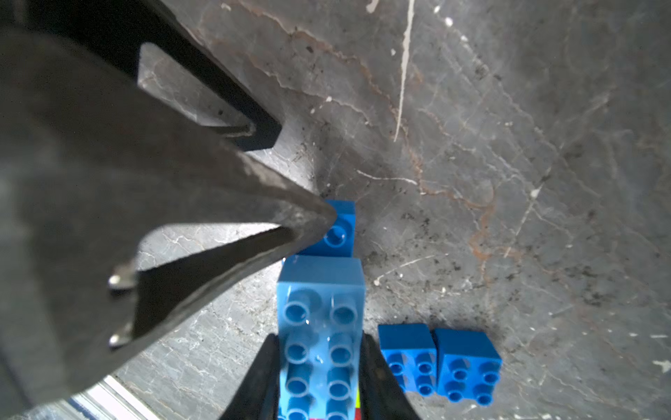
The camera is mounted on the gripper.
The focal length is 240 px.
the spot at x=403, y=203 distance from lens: 13.0 centimetres
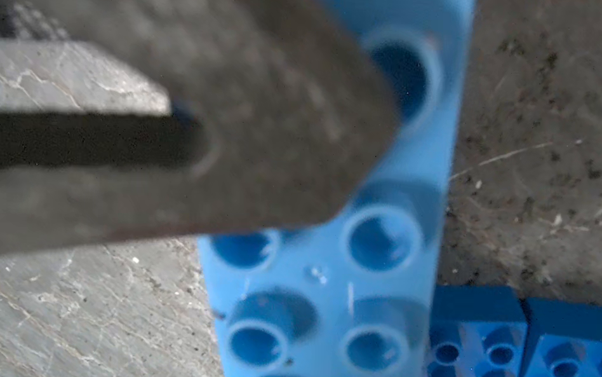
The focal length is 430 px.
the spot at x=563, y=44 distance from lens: 11.1 centimetres
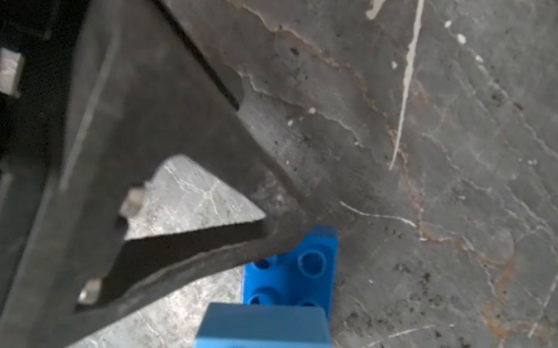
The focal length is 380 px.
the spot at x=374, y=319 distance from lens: 16.0 centimetres
